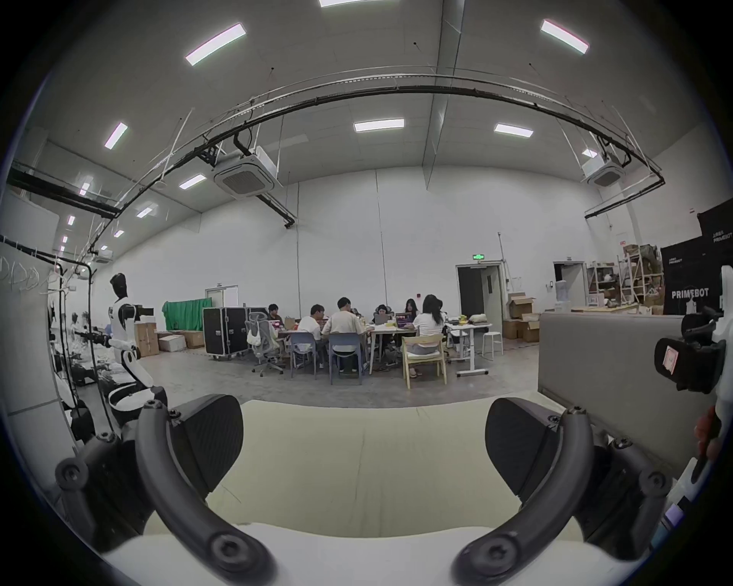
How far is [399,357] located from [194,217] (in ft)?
31.363

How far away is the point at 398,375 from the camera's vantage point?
333.5cm

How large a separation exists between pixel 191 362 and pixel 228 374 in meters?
1.794

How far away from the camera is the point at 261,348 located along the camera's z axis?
3.460m

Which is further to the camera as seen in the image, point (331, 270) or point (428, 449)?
point (331, 270)

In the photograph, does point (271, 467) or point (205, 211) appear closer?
point (271, 467)

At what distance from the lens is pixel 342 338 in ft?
10.171

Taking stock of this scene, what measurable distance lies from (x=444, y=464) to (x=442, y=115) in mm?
4952

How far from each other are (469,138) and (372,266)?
15.513 feet

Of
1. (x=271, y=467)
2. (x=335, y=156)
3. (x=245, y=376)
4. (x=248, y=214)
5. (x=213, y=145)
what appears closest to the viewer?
(x=271, y=467)

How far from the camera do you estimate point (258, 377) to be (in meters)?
3.364

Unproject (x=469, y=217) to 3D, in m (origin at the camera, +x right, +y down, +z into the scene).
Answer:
(3.143, -2.352, 5.905)

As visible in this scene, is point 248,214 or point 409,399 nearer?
point 409,399

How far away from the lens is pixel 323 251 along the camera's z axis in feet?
20.762

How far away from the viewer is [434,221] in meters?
6.020

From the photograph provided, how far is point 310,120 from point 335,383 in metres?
5.558

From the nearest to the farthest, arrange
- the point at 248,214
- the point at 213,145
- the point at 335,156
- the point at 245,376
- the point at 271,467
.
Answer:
the point at 271,467
the point at 213,145
the point at 245,376
the point at 335,156
the point at 248,214

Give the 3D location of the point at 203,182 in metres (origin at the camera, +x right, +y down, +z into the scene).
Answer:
(-5.342, -3.666, 5.151)

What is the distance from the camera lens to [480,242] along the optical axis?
583.5cm

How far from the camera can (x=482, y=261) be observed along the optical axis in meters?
5.791

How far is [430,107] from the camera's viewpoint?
365.2 centimetres

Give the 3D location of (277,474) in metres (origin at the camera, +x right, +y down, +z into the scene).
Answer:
(-0.346, 0.704, 0.605)

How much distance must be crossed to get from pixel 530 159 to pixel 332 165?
6.722 meters
